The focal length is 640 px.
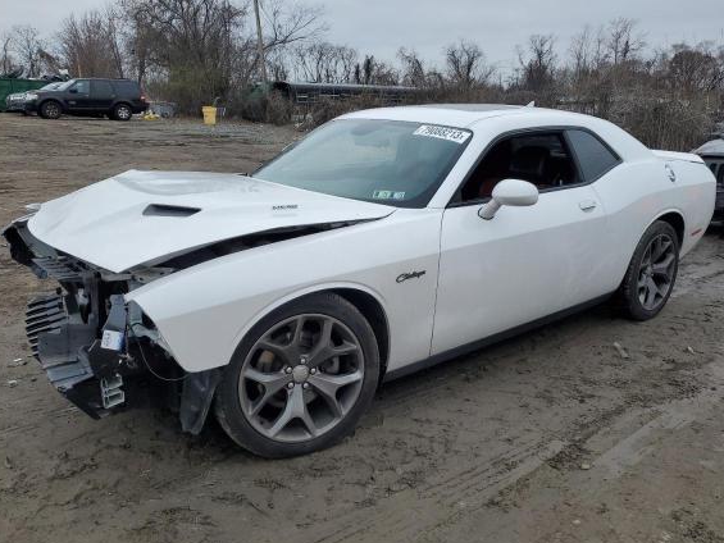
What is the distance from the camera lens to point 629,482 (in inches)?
112

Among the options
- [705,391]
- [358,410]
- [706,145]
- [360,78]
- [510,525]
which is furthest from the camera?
[360,78]

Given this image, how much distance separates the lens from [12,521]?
99.3 inches

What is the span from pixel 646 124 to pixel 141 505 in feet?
47.3

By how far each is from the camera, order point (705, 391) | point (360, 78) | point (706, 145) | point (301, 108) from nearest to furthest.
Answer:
point (705, 391), point (706, 145), point (301, 108), point (360, 78)

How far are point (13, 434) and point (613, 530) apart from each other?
2.74m

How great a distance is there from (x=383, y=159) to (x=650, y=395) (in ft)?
6.75

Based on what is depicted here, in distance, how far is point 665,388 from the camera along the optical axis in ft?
12.4

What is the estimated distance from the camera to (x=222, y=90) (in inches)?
1357

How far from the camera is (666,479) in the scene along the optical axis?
112 inches

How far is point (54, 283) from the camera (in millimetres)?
5582

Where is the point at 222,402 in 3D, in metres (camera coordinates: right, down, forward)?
(-0.58, 0.54, 2.67)

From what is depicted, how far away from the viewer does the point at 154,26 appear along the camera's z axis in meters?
39.9

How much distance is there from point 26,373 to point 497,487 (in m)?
2.77

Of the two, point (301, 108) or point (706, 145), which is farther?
point (301, 108)

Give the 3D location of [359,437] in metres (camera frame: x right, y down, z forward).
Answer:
(-0.01, 0.81, 3.15)

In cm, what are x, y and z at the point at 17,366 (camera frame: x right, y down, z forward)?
(-206, 57, 389)

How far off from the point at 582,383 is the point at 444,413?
0.98m

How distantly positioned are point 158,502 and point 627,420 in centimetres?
236

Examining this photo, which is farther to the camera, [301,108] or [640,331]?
[301,108]

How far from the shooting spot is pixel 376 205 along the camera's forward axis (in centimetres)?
322

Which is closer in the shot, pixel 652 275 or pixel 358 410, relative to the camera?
pixel 358 410

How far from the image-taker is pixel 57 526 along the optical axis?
250cm
